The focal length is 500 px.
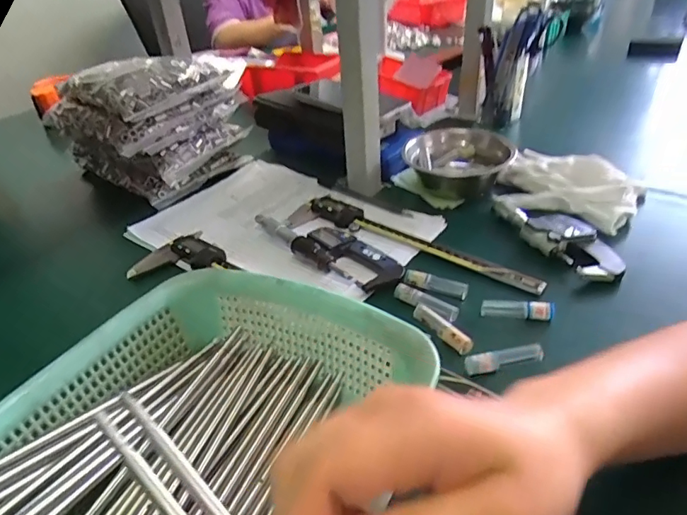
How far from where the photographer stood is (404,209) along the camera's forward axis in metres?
0.567

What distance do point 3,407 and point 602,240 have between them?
0.493 m

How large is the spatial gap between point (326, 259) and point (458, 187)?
0.585 feet

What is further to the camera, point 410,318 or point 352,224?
point 352,224

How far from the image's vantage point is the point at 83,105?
2.025 ft

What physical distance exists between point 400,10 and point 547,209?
1.026m

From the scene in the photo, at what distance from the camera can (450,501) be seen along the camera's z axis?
155 mm

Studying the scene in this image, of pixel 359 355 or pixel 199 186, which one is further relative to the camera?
pixel 199 186

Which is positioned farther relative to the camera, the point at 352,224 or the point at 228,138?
the point at 228,138

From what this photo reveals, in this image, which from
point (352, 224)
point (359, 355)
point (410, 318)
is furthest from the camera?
point (352, 224)

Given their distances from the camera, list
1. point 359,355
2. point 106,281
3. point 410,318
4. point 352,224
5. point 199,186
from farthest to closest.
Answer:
1. point 106,281
2. point 199,186
3. point 352,224
4. point 410,318
5. point 359,355

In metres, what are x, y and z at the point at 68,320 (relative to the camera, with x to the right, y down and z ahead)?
(-0.381, 0.087, 0.695)

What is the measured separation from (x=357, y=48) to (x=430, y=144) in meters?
0.161

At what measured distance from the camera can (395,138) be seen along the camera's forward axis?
2.103 feet

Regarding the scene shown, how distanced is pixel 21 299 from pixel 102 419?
57.2 cm

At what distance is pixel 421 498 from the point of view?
158 mm

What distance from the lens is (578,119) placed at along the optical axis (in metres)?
1.204

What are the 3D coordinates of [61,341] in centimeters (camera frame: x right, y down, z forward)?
(-38.6, 11.5, 68.8)

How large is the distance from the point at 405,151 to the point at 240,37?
731mm

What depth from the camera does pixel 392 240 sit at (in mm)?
522

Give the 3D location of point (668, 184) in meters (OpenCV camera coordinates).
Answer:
(1.009, -0.227, 1.568)

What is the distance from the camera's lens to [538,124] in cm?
113.5

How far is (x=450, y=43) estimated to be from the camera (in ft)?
3.876
